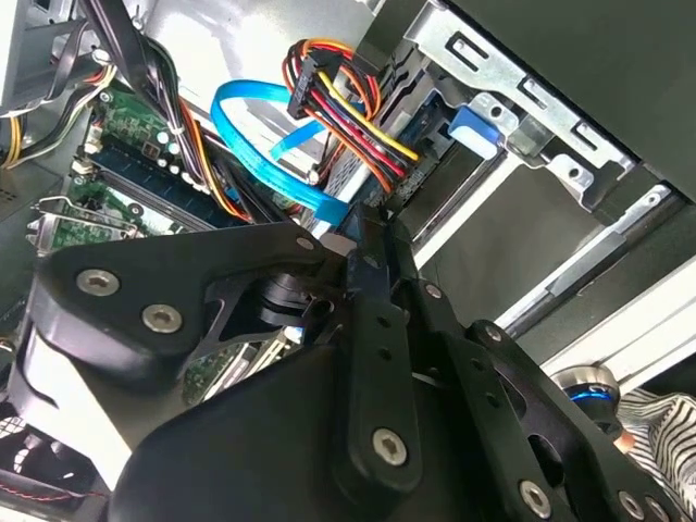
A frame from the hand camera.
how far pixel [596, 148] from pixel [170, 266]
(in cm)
12.5 cm
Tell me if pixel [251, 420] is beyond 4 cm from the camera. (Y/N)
Y
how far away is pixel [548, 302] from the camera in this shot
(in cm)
16.3 cm
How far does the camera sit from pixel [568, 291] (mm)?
158 mm
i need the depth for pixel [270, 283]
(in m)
0.104 m
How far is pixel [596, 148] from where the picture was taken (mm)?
130 mm
